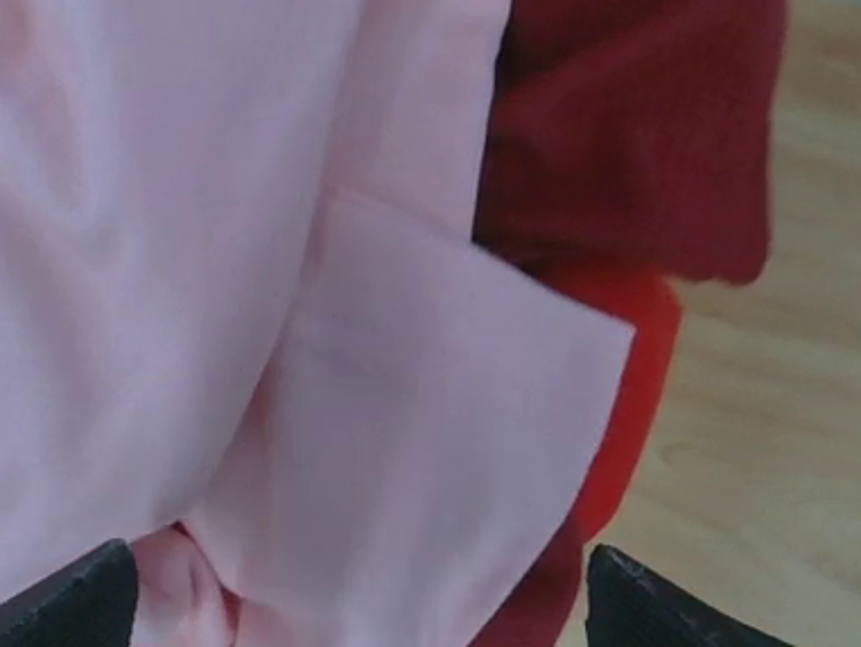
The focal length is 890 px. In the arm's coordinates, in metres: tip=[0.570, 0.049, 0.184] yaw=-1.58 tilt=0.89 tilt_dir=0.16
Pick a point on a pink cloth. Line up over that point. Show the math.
Pink cloth: at (50, 216)
Where the gripper would land: (390, 552)
Error right in the picture ≈ -0.051 m
Error up in the picture ≈ 0.060 m
Picture right, in the arm's axes = (cos(yaw), sin(yaw)) = (cos(-1.58), sin(-1.58)) = (-0.009, -1.000)
Picture up, in the arm's axes = (-sin(yaw), cos(yaw)) = (1.000, -0.009)
Move = error right * picture right + error up * picture up = -0.051 * (-0.009, -1.000) + 0.060 * (1.000, -0.009) = (0.060, 0.050) m
New position = tip + move = (0.570, 0.049) + (0.060, 0.050) = (0.630, 0.099) m
Length of the move = sqrt(0.060^2 + 0.050^2) = 0.078 m
Lined up to begin with (within 0.02 m)? 0.078 >= 0.02, so no
